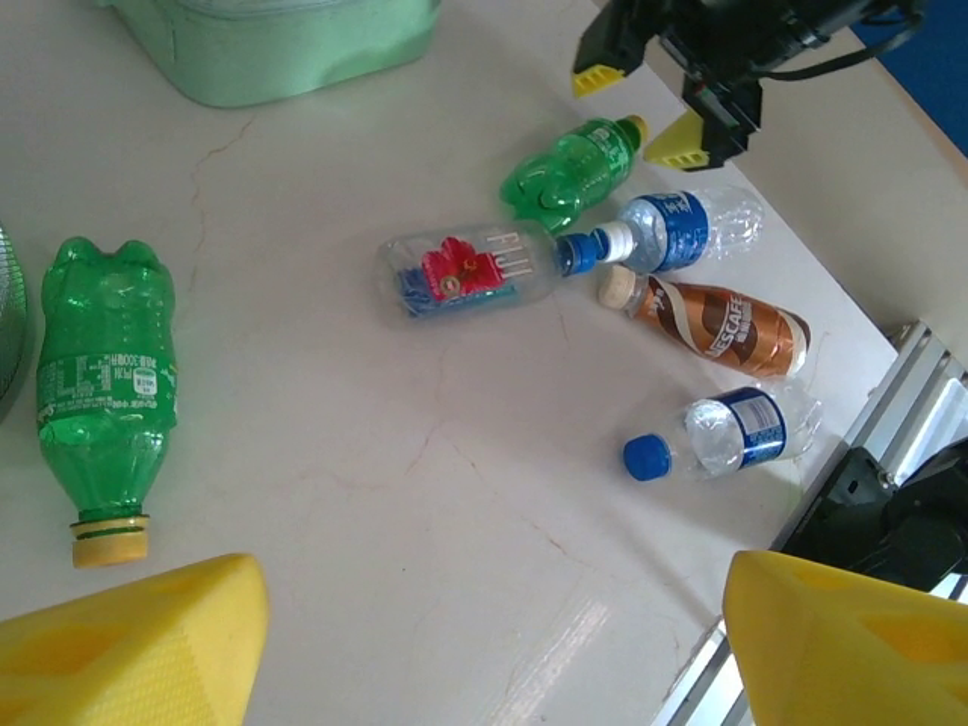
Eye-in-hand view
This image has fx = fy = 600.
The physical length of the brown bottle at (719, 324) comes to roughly 16.6 centimetres.
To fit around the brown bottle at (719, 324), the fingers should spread 5.2 centimetres.
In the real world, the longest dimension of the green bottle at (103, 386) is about 15.4 centimetres.
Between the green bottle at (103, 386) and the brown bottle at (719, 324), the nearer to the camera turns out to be the green bottle.
